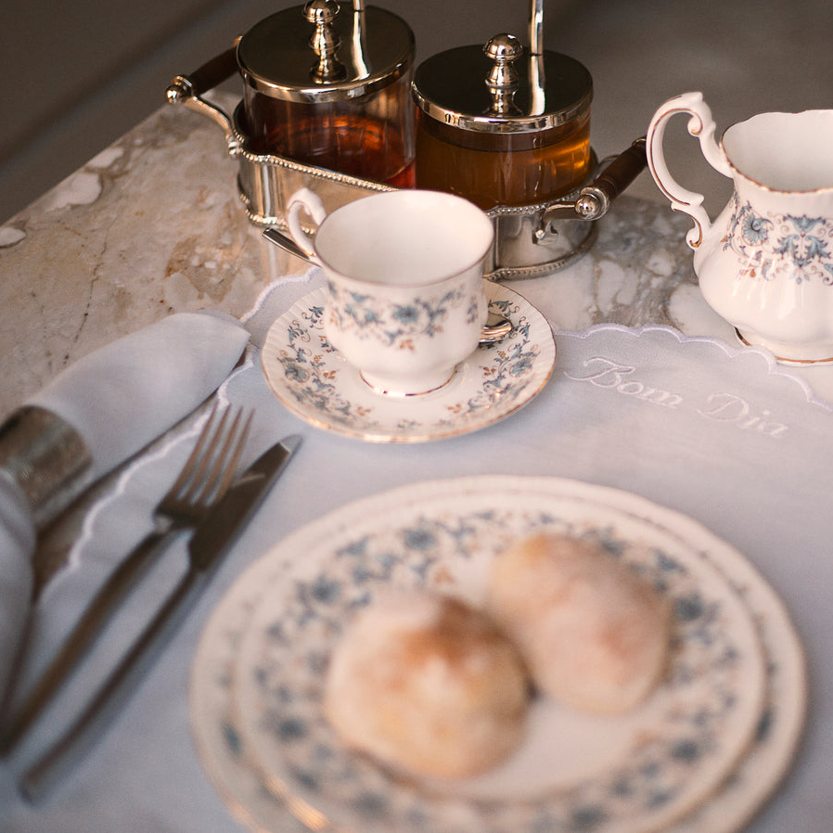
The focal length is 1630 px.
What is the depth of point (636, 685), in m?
0.463
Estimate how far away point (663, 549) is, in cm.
51.4
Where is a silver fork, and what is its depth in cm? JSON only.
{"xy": [137, 561], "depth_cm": 51.5}
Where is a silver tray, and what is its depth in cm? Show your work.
Position in the image: (512, 224)
Edge pixels: (167, 96), (593, 232)
Apparent span = √((593 − 167)² + (232 − 96)²) = 447 px
Physical span ≈ 19.1 cm
Distance = focal length × physical span / apparent span = 1630 × 19.1 / 447 = 69.6 cm
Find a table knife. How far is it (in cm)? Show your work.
Position in the image: (161, 619)
Edge pixels: (32, 801), (289, 436)
Apparent span = √((289 − 32)² + (801 − 436)²) = 446 px
Physical span ≈ 13.7 cm
Distance = focal length × physical span / apparent span = 1630 × 13.7 / 446 = 50.1 cm
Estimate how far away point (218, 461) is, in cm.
55.6
